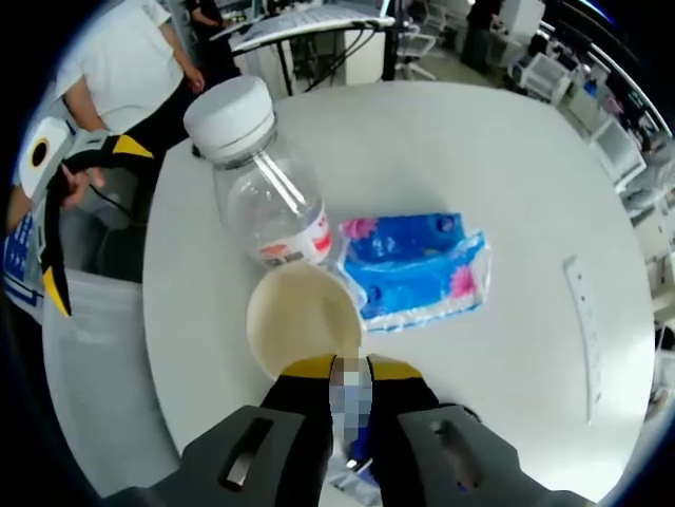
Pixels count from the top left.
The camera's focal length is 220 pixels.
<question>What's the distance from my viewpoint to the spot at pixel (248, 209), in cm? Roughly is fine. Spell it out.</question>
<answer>nine centimetres</answer>
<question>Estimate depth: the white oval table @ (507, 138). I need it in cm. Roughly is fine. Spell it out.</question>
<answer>twenty-nine centimetres</answer>
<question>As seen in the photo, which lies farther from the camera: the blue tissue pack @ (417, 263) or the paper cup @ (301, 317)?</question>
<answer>the blue tissue pack</answer>
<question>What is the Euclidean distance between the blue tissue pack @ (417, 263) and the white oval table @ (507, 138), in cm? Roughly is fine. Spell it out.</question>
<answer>thirty-four centimetres</answer>
